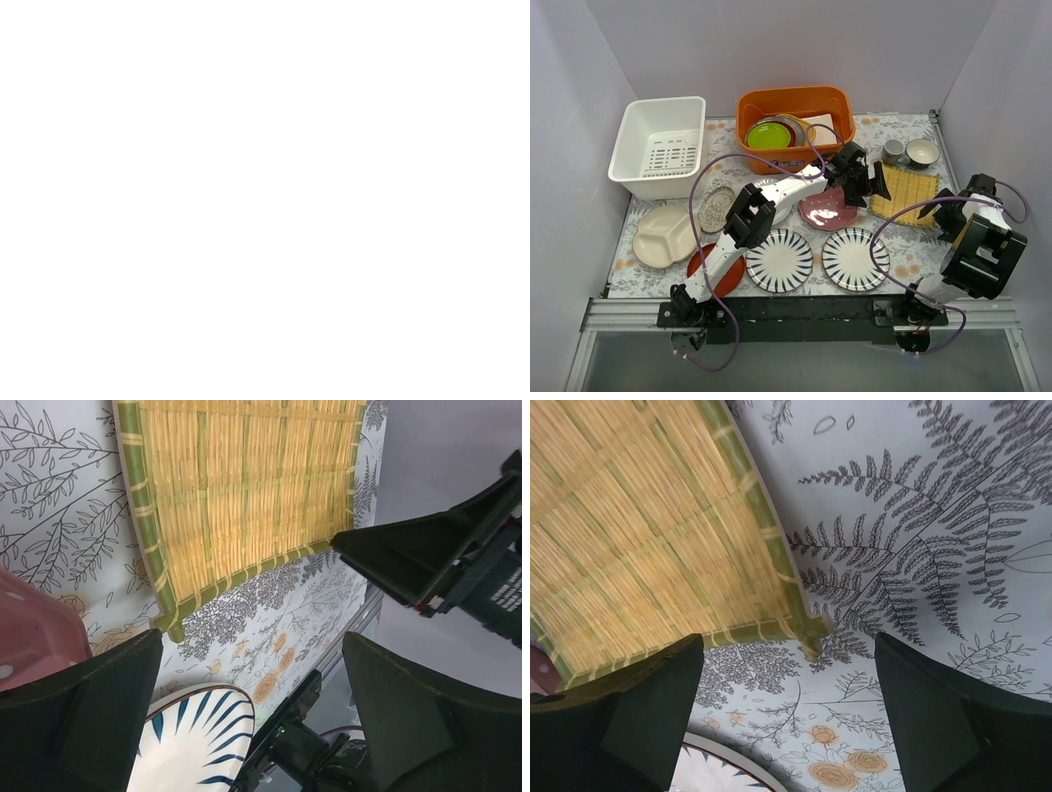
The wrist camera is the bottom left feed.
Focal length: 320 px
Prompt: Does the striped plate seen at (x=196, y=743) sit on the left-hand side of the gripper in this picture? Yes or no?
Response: yes

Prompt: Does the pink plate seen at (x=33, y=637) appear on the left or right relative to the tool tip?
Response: left

